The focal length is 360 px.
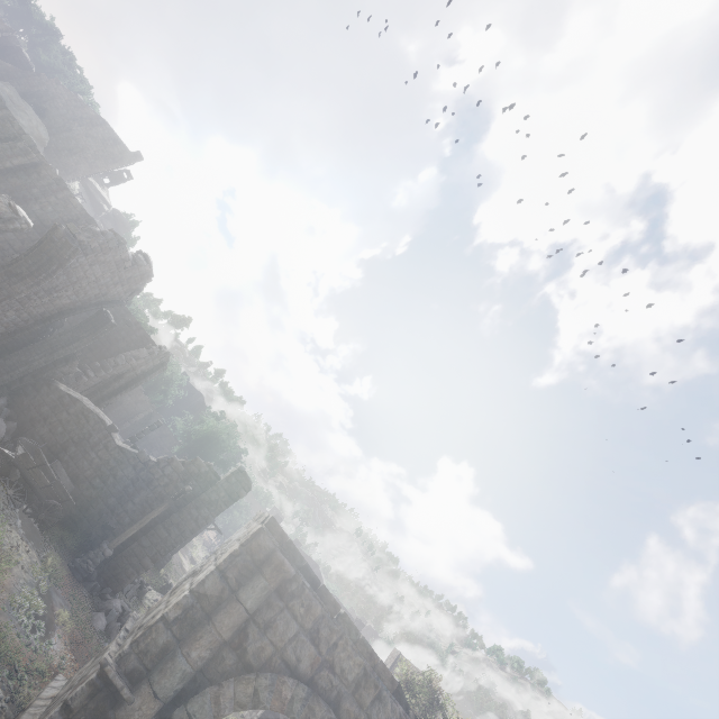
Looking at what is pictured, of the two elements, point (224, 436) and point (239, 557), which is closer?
point (239, 557)

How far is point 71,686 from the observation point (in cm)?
728

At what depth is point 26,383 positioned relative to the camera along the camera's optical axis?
1561 centimetres

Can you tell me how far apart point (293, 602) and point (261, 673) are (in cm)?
134

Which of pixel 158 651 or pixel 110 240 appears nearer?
pixel 158 651

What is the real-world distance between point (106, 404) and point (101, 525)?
12565mm

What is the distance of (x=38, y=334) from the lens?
54.3 ft

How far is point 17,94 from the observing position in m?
40.9

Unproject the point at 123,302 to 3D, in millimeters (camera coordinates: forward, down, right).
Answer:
(15555, -2455, -10232)

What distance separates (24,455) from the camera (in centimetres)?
1252

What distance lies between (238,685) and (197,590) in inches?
79.1

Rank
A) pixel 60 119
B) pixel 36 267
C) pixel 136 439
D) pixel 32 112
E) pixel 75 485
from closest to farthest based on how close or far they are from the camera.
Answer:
pixel 36 267, pixel 75 485, pixel 136 439, pixel 32 112, pixel 60 119

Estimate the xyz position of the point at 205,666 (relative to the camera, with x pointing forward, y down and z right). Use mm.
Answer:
(7297, 6237, -3135)

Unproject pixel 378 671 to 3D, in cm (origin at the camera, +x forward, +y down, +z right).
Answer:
(842, 730, 43)

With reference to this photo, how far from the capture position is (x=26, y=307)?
1219 centimetres

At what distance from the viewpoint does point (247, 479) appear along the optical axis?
60.1 feet

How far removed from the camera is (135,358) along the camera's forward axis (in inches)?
883

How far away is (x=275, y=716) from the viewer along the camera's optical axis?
2041 centimetres

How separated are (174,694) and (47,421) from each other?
1410 cm

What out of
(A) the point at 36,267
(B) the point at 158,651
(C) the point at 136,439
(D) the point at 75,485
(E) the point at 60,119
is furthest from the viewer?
(E) the point at 60,119

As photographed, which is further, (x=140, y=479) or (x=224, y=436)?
(x=224, y=436)

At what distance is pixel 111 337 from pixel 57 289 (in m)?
15.8

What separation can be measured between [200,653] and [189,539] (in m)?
24.0
